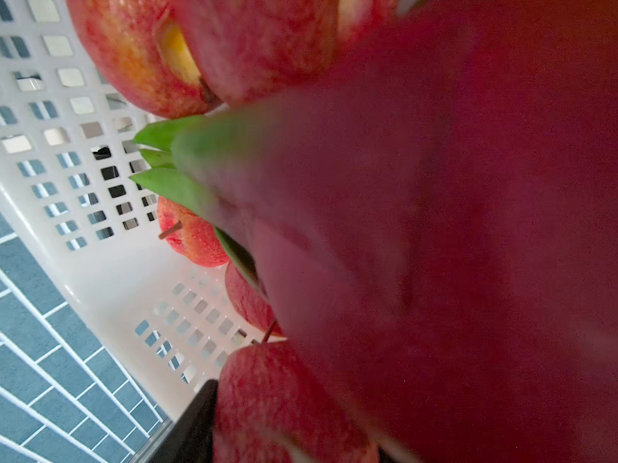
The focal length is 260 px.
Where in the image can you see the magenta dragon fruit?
(476, 240)

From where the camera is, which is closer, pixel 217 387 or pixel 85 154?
pixel 217 387

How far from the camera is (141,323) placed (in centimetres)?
14.9

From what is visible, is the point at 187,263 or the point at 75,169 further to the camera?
the point at 187,263

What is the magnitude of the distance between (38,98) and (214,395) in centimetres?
13.2

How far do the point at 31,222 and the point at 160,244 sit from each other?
0.062 meters

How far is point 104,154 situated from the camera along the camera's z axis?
0.129m

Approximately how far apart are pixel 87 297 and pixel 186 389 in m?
0.082

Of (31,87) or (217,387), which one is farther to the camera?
(31,87)

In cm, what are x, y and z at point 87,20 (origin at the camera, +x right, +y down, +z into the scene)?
(-6.5, -5.8, 7.4)

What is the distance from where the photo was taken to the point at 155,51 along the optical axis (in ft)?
0.263

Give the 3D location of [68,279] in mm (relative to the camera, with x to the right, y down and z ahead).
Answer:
(-137, 25, 138)

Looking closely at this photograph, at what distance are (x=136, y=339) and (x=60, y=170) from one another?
90 mm

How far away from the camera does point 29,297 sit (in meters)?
0.337

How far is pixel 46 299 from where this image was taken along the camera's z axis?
355 millimetres

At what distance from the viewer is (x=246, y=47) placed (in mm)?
54

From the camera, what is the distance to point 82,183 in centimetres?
12.7

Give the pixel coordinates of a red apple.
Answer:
(275, 409)

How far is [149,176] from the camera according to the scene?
4.51 inches
